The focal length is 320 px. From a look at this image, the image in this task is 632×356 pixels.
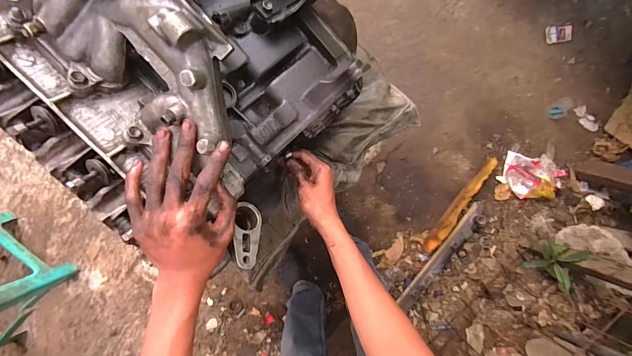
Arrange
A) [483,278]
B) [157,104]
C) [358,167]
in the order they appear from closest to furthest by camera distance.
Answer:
[157,104], [358,167], [483,278]

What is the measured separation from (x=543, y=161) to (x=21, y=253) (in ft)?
5.996

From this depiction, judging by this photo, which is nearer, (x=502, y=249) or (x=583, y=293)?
(x=583, y=293)

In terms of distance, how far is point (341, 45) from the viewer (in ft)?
1.466

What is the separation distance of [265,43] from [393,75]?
79.1 centimetres

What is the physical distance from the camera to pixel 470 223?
1.113m

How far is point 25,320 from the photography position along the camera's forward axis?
1.114 m

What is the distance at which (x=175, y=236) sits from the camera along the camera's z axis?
1.003ft

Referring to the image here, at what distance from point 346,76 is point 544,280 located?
41.12 inches

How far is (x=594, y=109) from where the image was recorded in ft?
3.923

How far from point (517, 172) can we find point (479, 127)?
0.682ft

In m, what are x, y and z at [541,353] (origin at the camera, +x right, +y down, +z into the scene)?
(0.616, 0.480, 0.866)

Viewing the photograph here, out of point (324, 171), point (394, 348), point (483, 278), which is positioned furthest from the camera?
point (483, 278)

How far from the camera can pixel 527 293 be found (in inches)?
39.97

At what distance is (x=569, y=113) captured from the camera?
1.189 meters

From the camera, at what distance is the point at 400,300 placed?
1.103 m

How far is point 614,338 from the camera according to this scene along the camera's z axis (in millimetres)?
835

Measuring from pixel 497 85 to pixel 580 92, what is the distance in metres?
0.316

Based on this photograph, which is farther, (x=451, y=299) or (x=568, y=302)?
(x=451, y=299)

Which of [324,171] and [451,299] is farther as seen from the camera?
[451,299]

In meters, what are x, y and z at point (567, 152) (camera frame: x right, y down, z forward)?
(0.971, -0.097, 1.225)

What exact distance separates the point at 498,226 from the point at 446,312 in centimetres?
35.8

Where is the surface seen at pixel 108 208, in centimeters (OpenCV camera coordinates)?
(-22.7, 3.4, 34.6)
